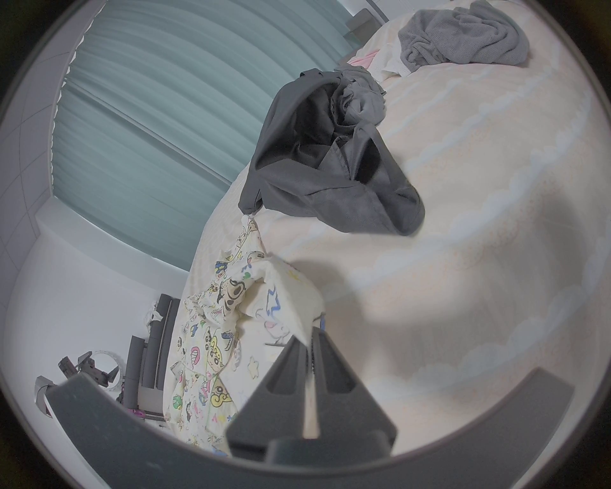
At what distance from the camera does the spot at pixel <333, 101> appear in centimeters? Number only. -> 16.9
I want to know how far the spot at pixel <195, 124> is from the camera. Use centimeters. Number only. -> 94.3
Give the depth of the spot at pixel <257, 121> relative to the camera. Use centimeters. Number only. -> 104.5
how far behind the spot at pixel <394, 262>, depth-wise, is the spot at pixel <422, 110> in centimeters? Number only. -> 3.2
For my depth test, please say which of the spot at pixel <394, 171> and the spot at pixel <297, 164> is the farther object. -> spot at pixel <297, 164>
